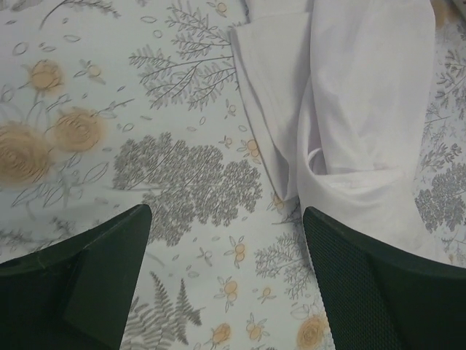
Prompt: which way to nudge the arm for the white fabric seen at (x=344, y=152), left or right
Response: right

Prompt: would 47 mm of forward travel leave the gripper short of the white fabric seen at (x=344, y=152)
(Y/N)
Response: Y

